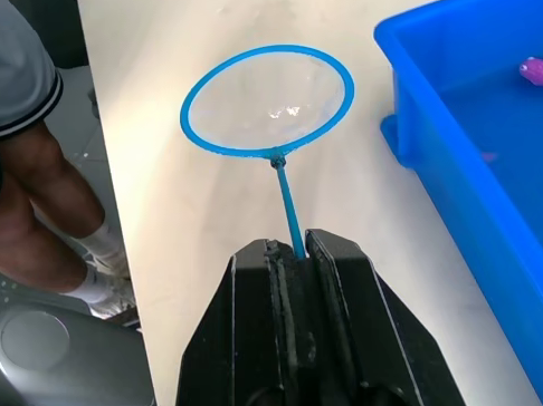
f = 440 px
> For this image, determine the depth of the spot at pixel (213, 220). Use a full sentence.
The spot at pixel (213, 220) lies at roughly 29.0 cm from the camera.
> Measure how much further back the spot at pixel (136, 219) is relative to the spot at pixel (190, 376). Use a full sentence.
The depth gap between the spot at pixel (190, 376) and the farther spot at pixel (136, 219) is 25.1 cm.
> distance camera the spot at pixel (341, 106)
Use a full sentence.
The spot at pixel (341, 106) sits 18.0 cm from the camera.
> How far away does the spot at pixel (476, 212) sit from the point where this was shot? Use a full sentence.
Measured from the camera, the spot at pixel (476, 212) is 19.0 cm away.
> Tell me the distance from the camera to the spot at pixel (310, 238). Use a full sentence.
The spot at pixel (310, 238) lies at roughly 8.8 cm from the camera.
